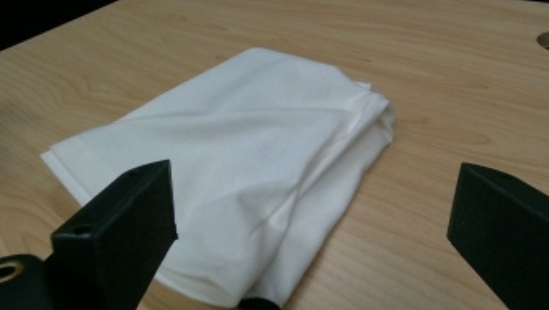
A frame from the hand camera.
Is the spot at column 543, row 70 less than 0.19 m away from where the picture was taken?

no

Distance of the spot at column 481, row 206 from the lens?

0.086 m

Measure the spot at column 394, row 31 to the spot at column 71, row 75, straight line.

0.339 m

